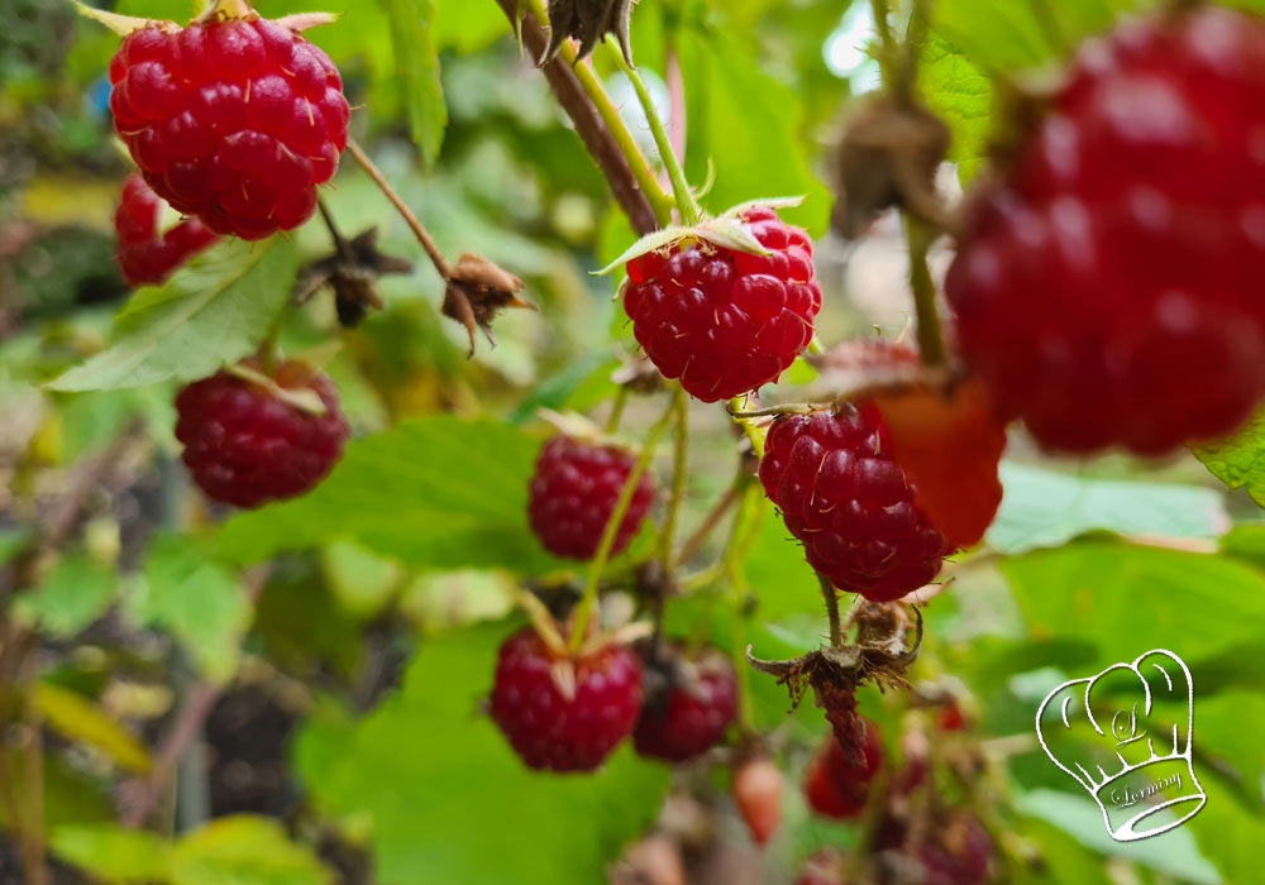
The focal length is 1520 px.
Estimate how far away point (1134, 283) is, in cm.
9.0
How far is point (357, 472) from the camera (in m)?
0.200
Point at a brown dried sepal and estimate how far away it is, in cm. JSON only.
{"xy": [851, 668], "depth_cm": 13.5}
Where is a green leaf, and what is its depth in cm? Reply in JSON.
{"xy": [413, 500], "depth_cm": 20.5}
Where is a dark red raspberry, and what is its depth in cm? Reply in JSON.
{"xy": [232, 119], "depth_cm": 13.9}
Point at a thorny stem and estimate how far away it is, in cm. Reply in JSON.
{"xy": [612, 529], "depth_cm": 17.3}
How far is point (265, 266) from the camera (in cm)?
16.4
